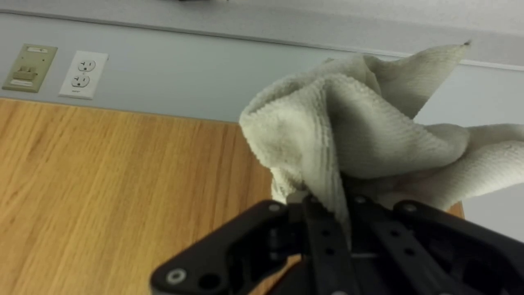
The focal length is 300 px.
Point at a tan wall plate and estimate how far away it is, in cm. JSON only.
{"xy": [30, 68], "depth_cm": 63.6}
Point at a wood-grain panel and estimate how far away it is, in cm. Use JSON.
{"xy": [122, 176], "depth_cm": 18.1}
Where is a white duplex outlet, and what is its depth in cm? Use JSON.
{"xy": [83, 74], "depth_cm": 63.8}
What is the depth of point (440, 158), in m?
0.133
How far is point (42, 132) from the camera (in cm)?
19.1
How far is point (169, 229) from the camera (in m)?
0.170
